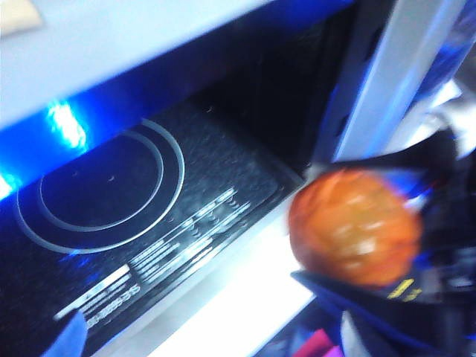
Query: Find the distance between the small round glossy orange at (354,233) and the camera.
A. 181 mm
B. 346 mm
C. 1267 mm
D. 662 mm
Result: A
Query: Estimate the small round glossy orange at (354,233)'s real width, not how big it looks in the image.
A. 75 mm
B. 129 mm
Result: A
